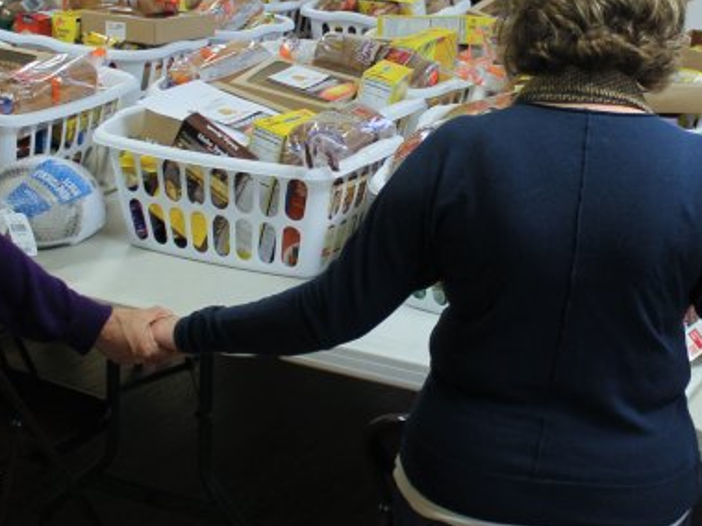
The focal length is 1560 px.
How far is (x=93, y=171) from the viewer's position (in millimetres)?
3079

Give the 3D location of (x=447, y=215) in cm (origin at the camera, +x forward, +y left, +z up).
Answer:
(165, -10, 5)

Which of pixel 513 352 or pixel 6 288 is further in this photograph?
pixel 6 288

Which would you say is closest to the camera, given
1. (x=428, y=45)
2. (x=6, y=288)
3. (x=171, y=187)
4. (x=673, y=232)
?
(x=673, y=232)

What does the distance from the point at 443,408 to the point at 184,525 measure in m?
1.77

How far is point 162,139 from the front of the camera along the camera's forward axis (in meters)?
2.74

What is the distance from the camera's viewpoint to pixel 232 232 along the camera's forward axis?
8.81 ft

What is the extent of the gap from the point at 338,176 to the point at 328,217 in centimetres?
10

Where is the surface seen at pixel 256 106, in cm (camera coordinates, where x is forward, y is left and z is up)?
(277, 17, 28)

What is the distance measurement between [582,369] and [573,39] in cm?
35

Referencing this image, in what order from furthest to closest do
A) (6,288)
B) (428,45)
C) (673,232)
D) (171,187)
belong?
(428,45)
(171,187)
(6,288)
(673,232)

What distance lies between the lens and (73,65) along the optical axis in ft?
9.89

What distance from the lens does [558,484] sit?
65.7 inches

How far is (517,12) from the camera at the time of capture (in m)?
1.69

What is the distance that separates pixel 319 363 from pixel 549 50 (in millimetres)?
939

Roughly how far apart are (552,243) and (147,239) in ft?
4.36

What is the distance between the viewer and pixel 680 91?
10.8 feet

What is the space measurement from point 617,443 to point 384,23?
2200mm

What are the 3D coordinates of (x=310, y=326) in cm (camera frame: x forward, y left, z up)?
(181, 5, -7)

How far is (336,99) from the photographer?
288cm

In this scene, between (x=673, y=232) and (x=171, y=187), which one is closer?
(x=673, y=232)

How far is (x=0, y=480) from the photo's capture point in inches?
108
